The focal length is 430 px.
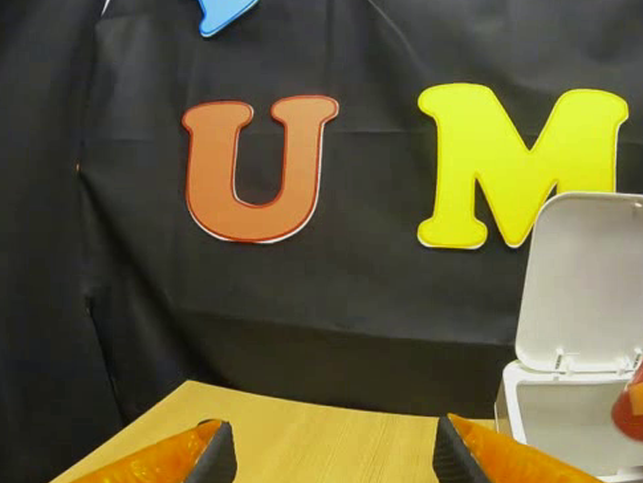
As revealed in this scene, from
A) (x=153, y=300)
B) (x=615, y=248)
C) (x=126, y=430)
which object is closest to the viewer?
(x=615, y=248)

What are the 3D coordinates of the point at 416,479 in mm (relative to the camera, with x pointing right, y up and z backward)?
(134, -391, -514)

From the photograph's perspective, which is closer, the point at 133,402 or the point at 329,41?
the point at 329,41

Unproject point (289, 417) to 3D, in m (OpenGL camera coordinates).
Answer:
(-0.058, -0.346, -0.680)

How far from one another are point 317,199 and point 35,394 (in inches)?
28.47

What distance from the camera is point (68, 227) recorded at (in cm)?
76.0

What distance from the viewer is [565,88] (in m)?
0.534

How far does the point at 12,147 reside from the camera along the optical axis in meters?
0.640

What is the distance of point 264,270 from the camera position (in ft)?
2.320

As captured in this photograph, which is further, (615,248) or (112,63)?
(112,63)

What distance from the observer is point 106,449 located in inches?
20.99

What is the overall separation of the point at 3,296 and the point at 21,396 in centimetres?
23.3

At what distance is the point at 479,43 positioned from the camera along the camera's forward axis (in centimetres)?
55.7

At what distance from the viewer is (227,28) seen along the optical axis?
0.661m

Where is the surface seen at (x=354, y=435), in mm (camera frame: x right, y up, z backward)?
(51, -362, -629)

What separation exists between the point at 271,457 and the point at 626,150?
77.3cm

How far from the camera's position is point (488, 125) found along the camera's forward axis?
0.579 m

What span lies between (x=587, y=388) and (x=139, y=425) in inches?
26.13

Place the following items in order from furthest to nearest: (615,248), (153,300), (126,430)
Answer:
1. (153,300)
2. (126,430)
3. (615,248)

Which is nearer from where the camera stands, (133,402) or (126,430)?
(126,430)

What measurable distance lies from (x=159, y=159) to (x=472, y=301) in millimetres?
609

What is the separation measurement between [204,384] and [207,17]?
2.602 ft

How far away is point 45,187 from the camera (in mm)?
713
